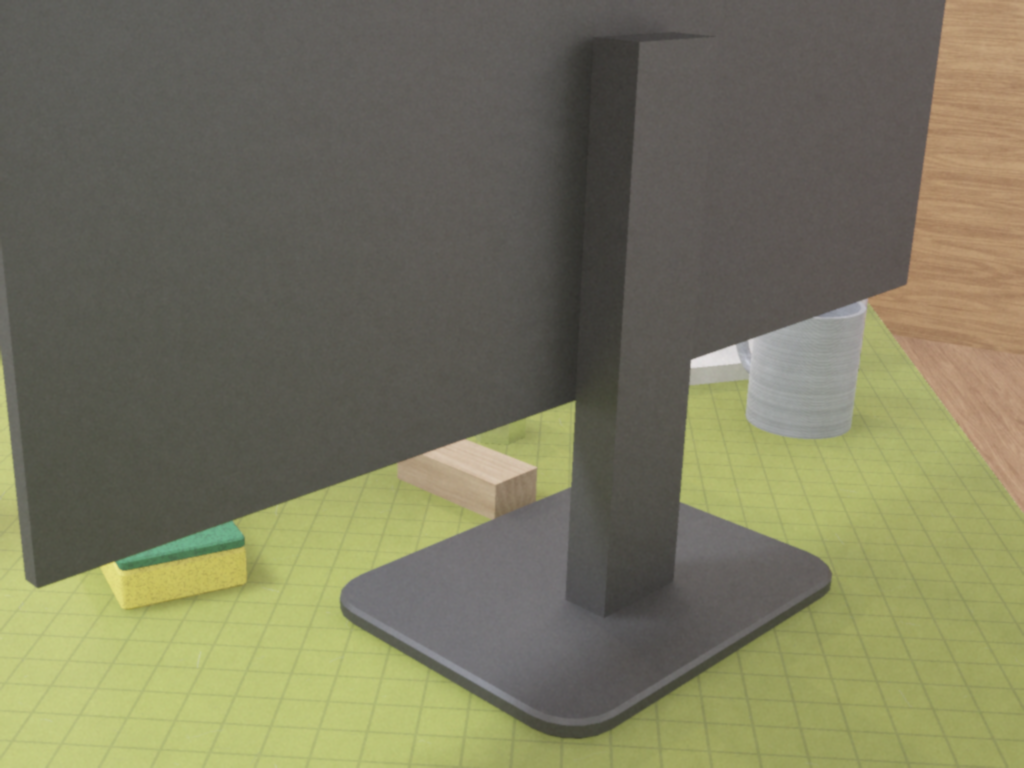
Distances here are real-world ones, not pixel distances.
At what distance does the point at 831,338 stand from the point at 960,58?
3301 mm

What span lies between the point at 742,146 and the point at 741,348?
0.32 meters

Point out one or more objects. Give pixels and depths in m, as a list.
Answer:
- mug (805, 375): 0.871 m

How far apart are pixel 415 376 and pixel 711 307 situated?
206 millimetres

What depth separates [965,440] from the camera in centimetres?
89.2

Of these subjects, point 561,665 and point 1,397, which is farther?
point 1,397

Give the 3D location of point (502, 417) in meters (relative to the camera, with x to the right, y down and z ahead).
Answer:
(-0.004, 0.015, 0.578)

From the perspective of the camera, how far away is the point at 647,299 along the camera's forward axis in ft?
1.93

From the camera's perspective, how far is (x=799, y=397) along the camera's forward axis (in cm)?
87.7

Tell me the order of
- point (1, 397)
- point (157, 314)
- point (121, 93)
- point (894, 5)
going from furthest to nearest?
point (1, 397)
point (894, 5)
point (157, 314)
point (121, 93)

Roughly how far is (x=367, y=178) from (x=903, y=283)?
45.6cm

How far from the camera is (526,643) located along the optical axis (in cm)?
60.6

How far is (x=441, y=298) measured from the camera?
0.53 metres

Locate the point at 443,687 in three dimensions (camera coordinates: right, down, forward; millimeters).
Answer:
(-31, 136, 588)

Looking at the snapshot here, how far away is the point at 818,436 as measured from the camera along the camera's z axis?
2.905ft

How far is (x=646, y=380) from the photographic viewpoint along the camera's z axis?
1.985 ft

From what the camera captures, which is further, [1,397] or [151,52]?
[1,397]

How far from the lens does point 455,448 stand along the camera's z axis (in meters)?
0.79
